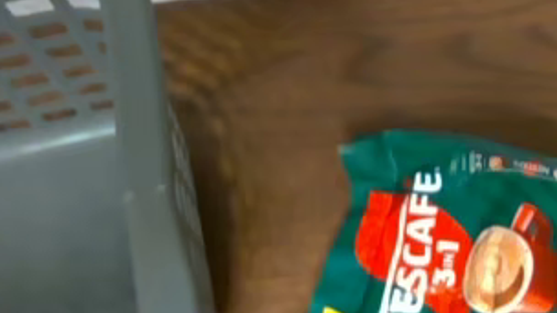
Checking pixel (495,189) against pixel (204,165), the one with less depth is pixel (495,189).
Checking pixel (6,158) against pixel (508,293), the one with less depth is pixel (508,293).
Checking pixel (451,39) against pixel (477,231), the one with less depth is pixel (477,231).
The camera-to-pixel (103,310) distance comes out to 17.3 inches.
